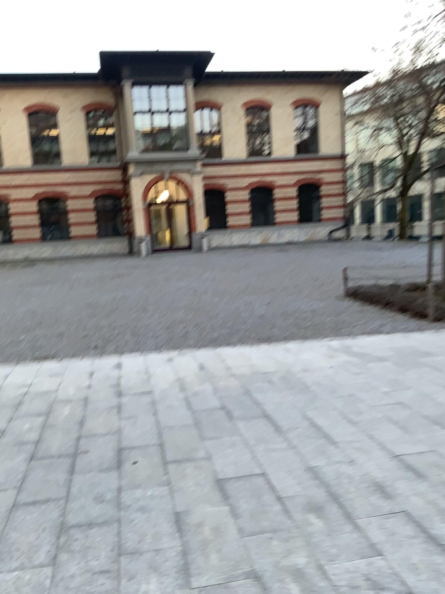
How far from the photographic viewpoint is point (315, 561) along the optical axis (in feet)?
7.34

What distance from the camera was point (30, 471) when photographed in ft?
10.5

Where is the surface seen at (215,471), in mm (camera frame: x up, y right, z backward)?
(-1124, -37, -3080)

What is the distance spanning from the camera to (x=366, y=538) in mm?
2385

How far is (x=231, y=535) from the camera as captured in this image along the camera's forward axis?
244cm

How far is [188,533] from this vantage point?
2.47 metres

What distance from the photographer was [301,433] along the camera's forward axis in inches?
142

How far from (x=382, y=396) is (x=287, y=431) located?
1143 millimetres

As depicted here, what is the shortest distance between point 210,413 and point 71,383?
168cm

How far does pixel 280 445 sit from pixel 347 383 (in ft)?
5.09

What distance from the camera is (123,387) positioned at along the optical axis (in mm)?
4754

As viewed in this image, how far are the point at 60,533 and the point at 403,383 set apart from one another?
11.0 feet

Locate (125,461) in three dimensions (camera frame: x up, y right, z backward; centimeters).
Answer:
(-112, -63, -324)

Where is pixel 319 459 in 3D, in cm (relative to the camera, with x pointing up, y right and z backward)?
(-109, 63, -319)

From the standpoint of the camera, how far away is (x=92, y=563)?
2.26m

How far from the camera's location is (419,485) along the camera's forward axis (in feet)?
9.34
